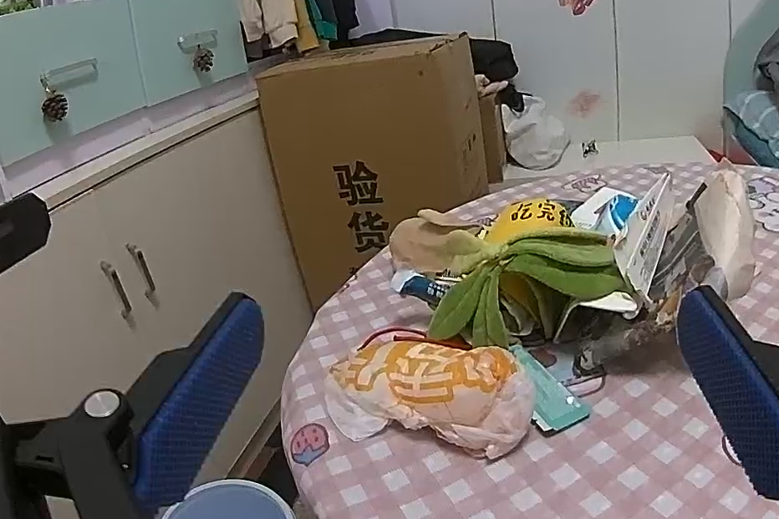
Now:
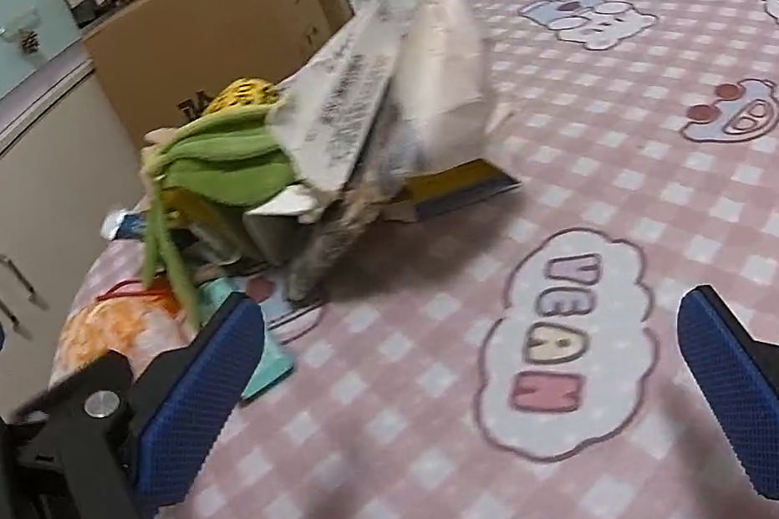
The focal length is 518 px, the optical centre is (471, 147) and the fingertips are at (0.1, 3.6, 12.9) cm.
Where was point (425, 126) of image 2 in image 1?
[728, 274]
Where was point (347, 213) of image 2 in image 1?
[658, 317]
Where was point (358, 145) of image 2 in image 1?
[653, 274]
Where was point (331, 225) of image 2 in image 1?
[642, 323]
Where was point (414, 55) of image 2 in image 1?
[718, 228]
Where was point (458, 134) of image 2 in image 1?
[741, 283]
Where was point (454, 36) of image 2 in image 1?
[744, 220]
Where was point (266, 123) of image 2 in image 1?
[608, 246]
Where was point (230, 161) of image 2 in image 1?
[571, 265]
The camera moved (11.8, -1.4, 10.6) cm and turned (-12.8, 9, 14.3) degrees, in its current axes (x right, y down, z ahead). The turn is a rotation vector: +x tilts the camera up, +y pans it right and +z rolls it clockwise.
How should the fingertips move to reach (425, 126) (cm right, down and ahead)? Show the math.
Match in image 1: (728, 274)
Lens distortion: too large to triangulate
Estimated depth ≈ 16.7 cm
Right of the camera = (x - centre x) * depth / focal length = (425 - 471) * 16.7 / 518 = -1.5 cm
Down from the camera = (y - centre y) * depth / focal length = (126 - 147) * 16.7 / 518 = -0.7 cm
From the fingertips = (right, down, depth) - fingertips = (-1.5, -0.7, 16.7) - (0.1, 3.6, 12.9) = (-1.6, -4.3, 3.8) cm
If I closed now, would that point be between the fingertips? no
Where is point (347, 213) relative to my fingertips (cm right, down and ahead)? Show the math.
Match in image 1: (658, 317)
Lens distortion: too large to triangulate
Estimated depth ≈ 18.5 cm
Right of the camera ≈ -4.6 cm
Down from the camera ≈ 2.4 cm
From the fingertips = (right, down, depth) - fingertips = (-4.6, 2.4, 18.5) - (0.1, 3.6, 12.9) = (-4.7, -1.2, 5.6) cm
If I closed now, would that point be between the fingertips? no
